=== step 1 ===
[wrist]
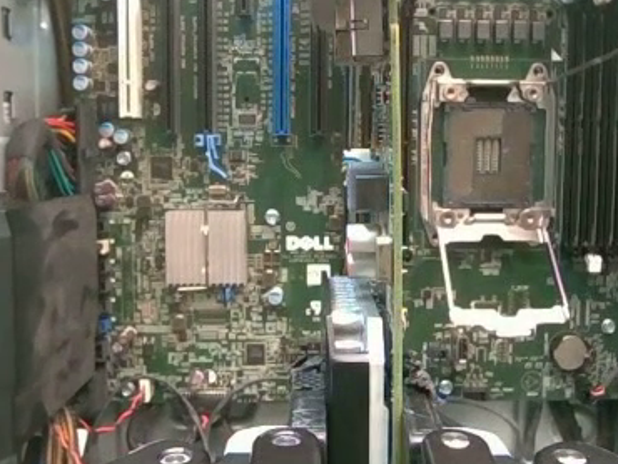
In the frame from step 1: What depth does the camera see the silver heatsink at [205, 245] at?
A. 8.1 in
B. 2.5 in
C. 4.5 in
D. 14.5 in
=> D
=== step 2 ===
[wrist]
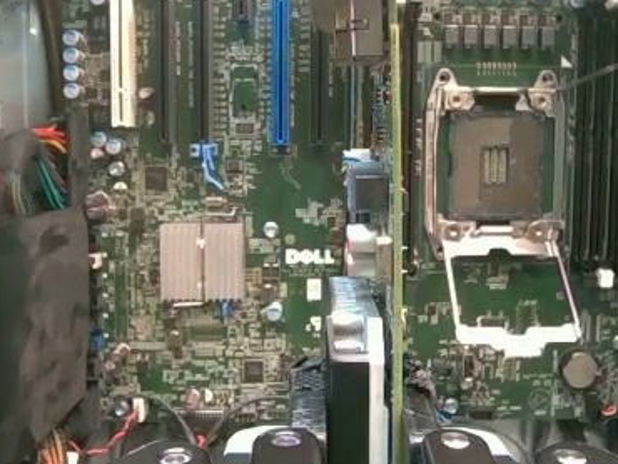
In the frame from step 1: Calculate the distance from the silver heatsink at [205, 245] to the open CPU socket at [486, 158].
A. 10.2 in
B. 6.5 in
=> B
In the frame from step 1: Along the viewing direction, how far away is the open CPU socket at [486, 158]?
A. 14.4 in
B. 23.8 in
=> A
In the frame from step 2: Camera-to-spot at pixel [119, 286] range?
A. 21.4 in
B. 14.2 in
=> B
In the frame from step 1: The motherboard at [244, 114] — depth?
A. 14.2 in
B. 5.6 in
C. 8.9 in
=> A
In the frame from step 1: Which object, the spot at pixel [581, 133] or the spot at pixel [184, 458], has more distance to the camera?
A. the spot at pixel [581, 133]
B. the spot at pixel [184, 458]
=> A
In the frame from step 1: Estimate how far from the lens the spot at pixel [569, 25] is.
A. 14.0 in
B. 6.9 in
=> A
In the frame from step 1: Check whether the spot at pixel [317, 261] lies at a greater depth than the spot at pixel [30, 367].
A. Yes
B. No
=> A
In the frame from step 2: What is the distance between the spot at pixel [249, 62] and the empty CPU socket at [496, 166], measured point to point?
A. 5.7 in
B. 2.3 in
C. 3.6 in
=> A
